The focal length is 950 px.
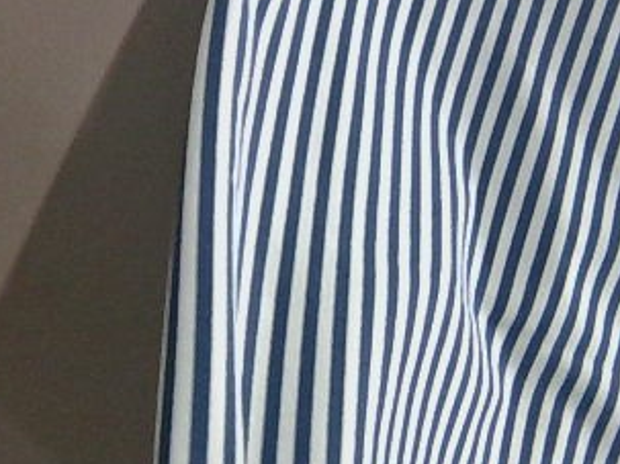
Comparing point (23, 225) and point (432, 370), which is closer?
point (23, 225)

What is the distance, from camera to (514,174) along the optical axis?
0.258 meters

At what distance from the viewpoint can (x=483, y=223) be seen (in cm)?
25.4

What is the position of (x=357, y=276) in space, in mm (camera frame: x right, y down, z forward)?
(11, 10, 226)

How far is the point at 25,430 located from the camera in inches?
8.62

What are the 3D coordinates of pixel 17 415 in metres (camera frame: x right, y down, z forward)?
(-0.068, 0.043, 0.218)

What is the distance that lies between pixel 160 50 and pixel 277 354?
0.258 feet

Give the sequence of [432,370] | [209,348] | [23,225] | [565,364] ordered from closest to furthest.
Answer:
[209,348]
[23,225]
[432,370]
[565,364]

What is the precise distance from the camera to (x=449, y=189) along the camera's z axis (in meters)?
0.249

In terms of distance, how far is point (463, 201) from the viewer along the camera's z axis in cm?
25.2

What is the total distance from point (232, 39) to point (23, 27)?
0.163 ft

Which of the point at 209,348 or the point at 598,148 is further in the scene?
the point at 598,148

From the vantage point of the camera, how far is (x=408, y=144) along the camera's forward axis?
243mm

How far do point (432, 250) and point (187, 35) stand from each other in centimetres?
8.0

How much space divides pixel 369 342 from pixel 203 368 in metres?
0.058

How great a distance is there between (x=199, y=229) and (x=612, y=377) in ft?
0.423

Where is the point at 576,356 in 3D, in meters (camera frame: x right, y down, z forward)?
(0.068, 0.032, 0.262)

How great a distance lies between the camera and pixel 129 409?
226 mm

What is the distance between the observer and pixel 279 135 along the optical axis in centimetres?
22.4

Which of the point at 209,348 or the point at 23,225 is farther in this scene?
the point at 23,225

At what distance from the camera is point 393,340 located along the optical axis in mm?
230

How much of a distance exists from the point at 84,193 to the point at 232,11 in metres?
0.056

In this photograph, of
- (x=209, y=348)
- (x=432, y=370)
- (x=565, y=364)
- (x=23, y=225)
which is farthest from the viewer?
(x=565, y=364)
